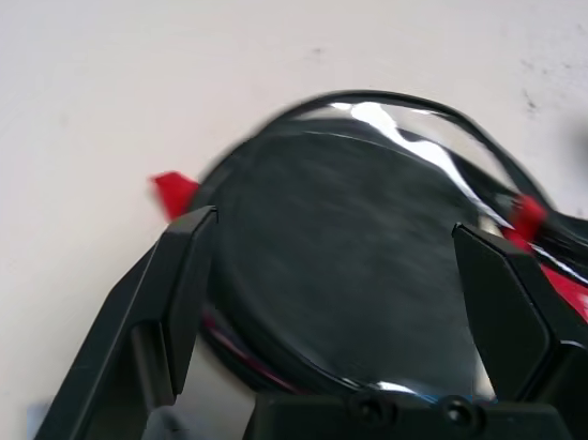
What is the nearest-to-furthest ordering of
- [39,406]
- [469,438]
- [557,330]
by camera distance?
[469,438], [557,330], [39,406]

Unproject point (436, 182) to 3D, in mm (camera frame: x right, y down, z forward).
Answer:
(76, -20, 225)

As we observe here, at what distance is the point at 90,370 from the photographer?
0.069m

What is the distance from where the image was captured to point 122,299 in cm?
8.3

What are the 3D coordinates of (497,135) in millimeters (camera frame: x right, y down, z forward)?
(143, -59, 291)

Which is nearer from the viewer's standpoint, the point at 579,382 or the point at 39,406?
the point at 579,382

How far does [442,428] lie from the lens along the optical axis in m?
0.058

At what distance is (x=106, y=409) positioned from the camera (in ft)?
0.220

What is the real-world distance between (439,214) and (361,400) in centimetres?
17.1

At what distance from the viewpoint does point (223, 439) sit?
18.7cm

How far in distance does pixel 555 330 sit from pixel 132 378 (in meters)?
0.079

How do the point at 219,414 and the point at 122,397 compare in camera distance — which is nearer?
the point at 122,397

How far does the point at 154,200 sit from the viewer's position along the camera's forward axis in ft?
0.771

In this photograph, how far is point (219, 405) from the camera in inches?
7.60

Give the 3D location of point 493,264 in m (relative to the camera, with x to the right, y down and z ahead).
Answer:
(0.049, 0.011, 0.103)

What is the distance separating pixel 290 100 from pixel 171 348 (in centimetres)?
22.9

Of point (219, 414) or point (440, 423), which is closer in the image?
point (440, 423)

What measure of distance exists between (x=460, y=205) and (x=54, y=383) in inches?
8.24

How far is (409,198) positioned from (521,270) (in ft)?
0.415

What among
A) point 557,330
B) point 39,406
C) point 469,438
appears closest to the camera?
point 469,438

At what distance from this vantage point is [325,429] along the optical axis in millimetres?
58

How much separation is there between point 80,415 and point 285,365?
12.0cm

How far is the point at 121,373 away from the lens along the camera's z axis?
0.239ft
